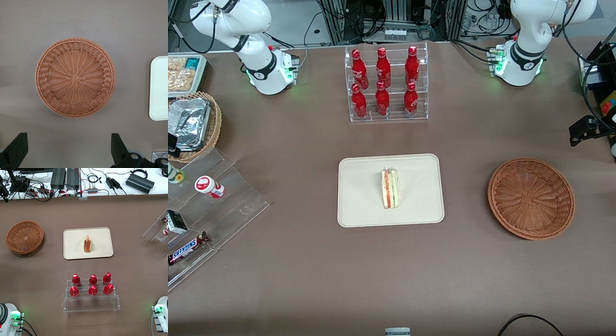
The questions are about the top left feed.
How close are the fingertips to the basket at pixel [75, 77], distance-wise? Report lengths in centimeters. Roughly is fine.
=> 40 cm.
